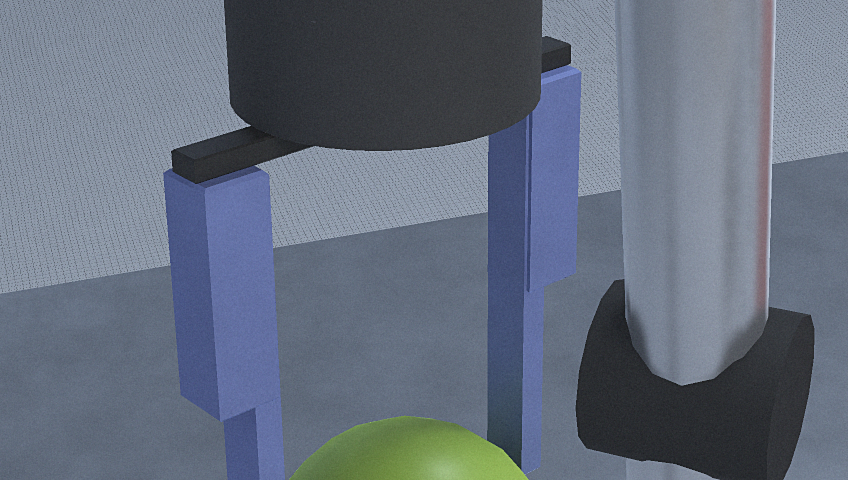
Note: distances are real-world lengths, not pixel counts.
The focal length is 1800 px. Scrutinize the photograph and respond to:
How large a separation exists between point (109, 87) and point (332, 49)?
2777 mm

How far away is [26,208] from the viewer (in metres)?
2.728

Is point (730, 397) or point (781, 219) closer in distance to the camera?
point (730, 397)

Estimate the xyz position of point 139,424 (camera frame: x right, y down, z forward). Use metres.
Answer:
(-0.175, 0.114, 1.107)

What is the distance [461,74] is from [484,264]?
867 mm

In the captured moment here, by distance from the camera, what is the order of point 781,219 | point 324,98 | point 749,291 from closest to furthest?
point 324,98, point 749,291, point 781,219

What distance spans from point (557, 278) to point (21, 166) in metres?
2.463

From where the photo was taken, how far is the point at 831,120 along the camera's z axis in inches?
114.15

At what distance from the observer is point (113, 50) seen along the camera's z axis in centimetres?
325.6

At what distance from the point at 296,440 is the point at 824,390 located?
0.328 meters

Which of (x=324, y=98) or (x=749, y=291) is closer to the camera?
(x=324, y=98)

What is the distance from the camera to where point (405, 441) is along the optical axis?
474mm

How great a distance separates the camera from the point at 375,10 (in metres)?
0.389

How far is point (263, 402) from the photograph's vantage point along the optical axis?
432mm

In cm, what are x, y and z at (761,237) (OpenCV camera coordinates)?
(13.5, -0.1, 71.8)

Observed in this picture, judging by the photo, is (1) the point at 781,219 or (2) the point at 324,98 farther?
(1) the point at 781,219

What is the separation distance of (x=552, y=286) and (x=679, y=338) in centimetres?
50.0

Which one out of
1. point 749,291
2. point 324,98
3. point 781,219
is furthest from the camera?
point 781,219

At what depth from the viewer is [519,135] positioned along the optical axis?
46.7cm

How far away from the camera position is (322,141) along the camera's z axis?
405 mm

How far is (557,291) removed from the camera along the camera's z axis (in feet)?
4.031

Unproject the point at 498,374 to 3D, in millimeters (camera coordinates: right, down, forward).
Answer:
(21, 38, 503)

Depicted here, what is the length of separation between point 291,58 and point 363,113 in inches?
0.79
